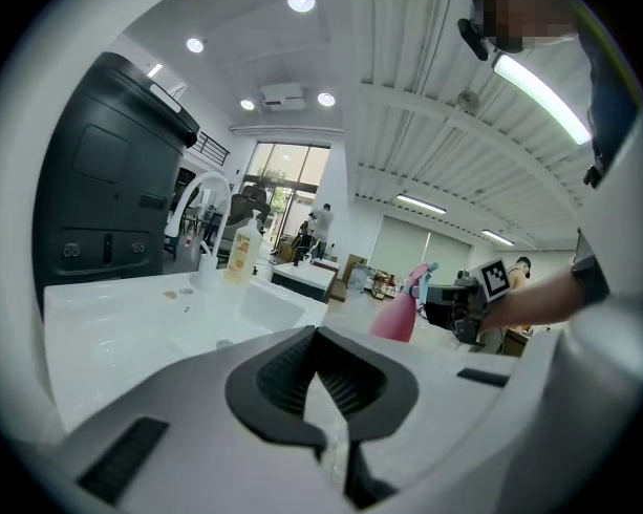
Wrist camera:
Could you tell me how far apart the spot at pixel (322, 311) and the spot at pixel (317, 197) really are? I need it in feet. 16.1 feet.
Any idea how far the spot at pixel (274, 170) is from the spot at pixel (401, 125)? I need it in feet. 16.2 feet.
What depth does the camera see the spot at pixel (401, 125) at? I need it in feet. 5.3 feet.
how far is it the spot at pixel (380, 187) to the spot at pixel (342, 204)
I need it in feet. 4.7 feet.
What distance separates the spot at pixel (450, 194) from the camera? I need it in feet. 9.4 feet.
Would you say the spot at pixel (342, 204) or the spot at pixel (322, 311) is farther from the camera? The spot at pixel (342, 204).
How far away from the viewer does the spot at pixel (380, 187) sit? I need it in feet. 12.4 feet.
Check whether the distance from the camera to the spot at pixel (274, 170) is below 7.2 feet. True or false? False.
